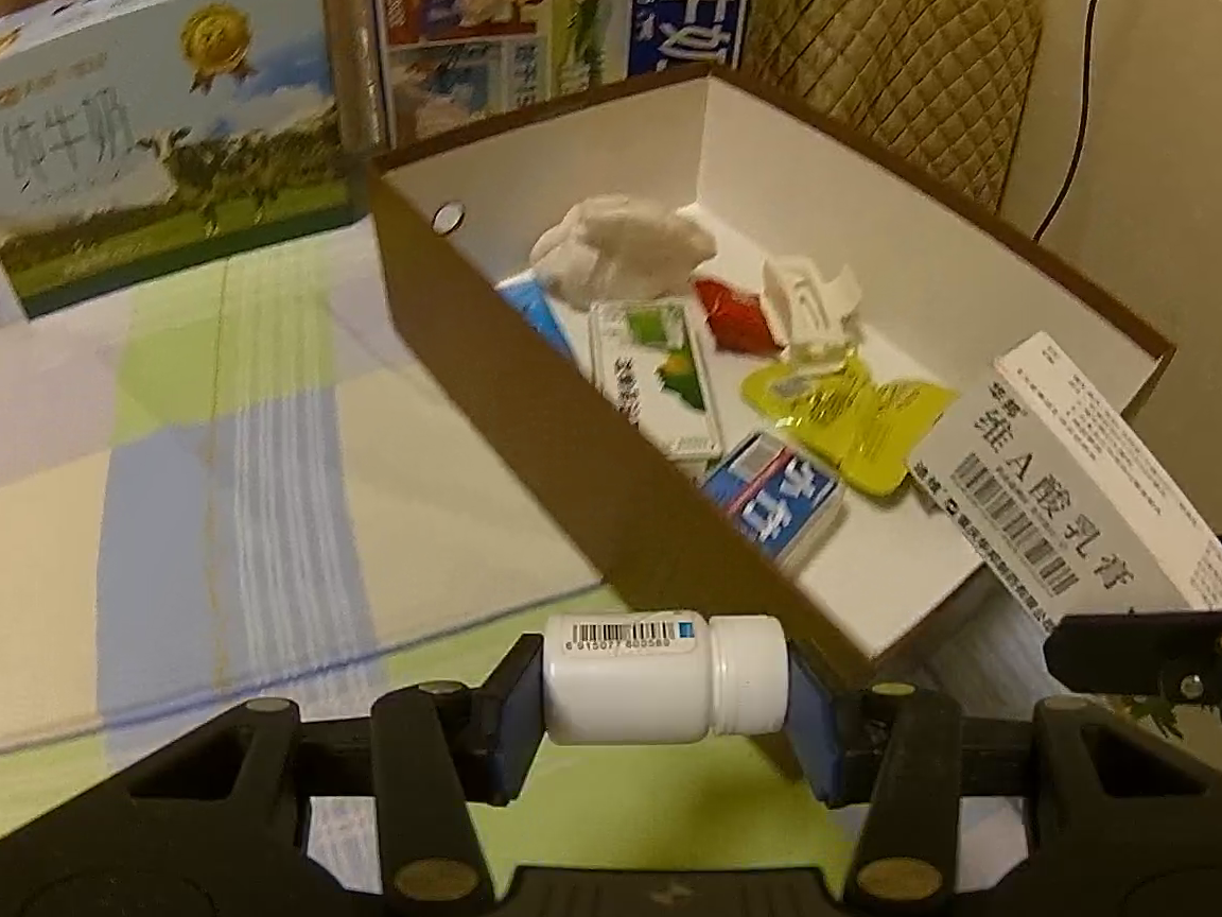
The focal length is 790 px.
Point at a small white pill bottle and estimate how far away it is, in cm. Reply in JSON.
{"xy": [623, 677], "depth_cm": 13.3}
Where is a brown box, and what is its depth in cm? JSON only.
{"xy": [953, 289], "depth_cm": 41.1}
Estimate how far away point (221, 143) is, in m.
0.419
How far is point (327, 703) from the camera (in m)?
0.300
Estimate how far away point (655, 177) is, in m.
0.506
